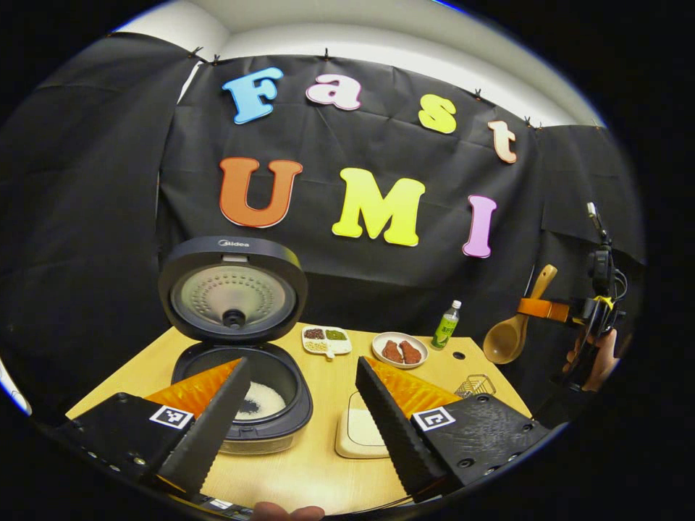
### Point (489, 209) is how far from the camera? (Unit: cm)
80.0cm or so.

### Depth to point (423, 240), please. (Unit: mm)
Point (423, 240) sits about 832mm away.

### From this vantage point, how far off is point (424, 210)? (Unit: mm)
It's 812mm away.

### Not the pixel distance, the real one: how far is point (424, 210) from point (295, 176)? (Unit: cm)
Looks like 48.2cm.

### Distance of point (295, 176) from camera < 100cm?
yes

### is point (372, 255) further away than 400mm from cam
yes

